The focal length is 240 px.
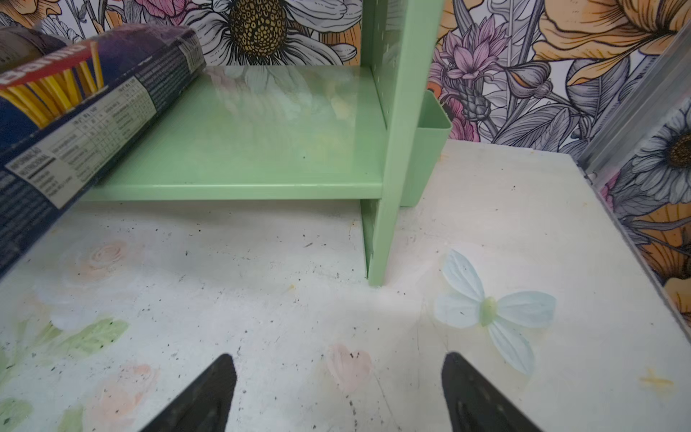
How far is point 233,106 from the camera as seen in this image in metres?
0.206

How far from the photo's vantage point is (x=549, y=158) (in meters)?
0.376

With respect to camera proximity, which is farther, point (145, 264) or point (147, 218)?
point (147, 218)

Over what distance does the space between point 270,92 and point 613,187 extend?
51.9 centimetres

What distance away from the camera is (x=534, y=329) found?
0.710 feet

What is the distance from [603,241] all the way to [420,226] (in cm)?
20.8

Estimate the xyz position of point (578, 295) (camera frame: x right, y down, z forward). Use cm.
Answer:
(23.5, 6.1, 23.7)

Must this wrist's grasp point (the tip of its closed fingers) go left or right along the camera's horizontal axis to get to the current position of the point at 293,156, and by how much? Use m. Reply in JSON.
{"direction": "left", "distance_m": 0.029}

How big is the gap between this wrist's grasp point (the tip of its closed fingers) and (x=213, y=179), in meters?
0.121

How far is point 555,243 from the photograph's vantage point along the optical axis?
0.909ft

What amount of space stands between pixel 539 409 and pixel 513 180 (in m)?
0.271

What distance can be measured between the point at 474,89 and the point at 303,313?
403mm

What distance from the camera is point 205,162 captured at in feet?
0.518

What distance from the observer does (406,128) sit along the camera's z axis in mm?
116

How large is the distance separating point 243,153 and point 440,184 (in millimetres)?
270

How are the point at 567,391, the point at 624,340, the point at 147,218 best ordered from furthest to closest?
the point at 147,218 > the point at 624,340 > the point at 567,391

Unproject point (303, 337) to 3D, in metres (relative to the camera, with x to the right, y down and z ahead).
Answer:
(-0.031, 0.089, 0.212)

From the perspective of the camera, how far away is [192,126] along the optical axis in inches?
7.33

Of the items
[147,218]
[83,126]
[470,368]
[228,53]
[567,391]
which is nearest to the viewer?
[470,368]

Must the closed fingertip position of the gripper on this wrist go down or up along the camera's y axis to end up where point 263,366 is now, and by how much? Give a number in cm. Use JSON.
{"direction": "down", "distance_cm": 5.4}

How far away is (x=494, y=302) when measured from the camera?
0.763 feet

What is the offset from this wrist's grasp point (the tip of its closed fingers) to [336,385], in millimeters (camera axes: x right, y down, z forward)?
(-1, 64, 95)

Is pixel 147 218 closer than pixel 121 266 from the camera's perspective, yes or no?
No

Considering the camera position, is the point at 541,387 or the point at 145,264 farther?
the point at 145,264

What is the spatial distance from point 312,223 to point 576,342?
0.888 ft

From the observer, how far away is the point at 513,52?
33.9 cm

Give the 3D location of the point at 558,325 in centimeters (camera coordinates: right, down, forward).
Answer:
(19.8, 8.2, 21.8)
